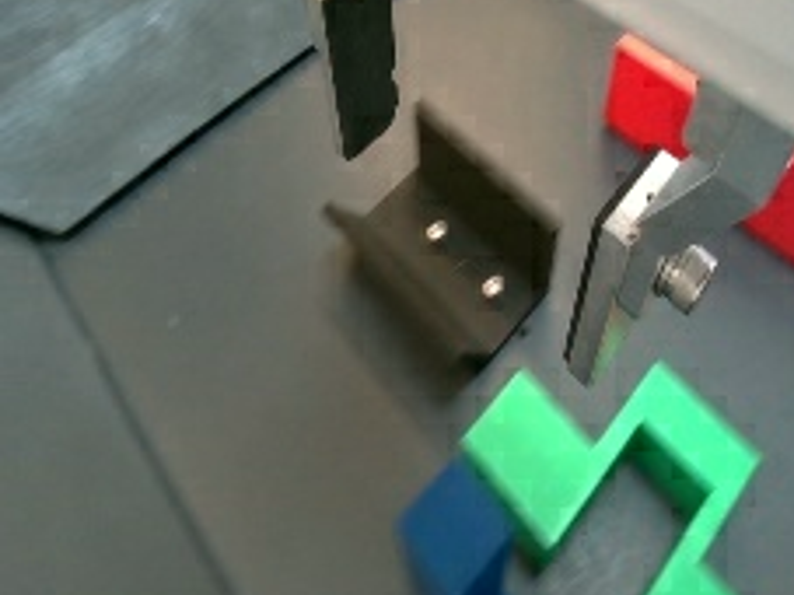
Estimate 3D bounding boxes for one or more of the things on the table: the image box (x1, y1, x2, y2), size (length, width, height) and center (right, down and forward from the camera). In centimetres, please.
- black metal bracket: [325, 105, 560, 368], [11.7, 8.6, 4.5], [2.6, -1.7, 34.3] cm

